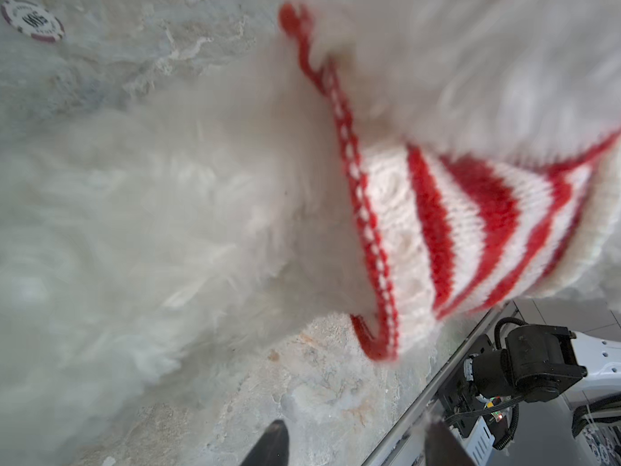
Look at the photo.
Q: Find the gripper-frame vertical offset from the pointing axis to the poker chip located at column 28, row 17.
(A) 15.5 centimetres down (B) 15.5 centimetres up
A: (B)
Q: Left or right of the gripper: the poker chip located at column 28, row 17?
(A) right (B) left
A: (B)
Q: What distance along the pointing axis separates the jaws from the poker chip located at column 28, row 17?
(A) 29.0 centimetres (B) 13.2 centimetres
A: (A)
